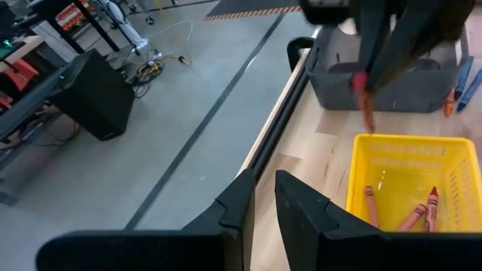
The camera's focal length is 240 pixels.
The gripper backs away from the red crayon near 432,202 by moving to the left.
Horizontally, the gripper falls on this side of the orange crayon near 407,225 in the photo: left
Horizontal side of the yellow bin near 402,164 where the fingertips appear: left
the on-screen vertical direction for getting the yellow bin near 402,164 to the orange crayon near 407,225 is down
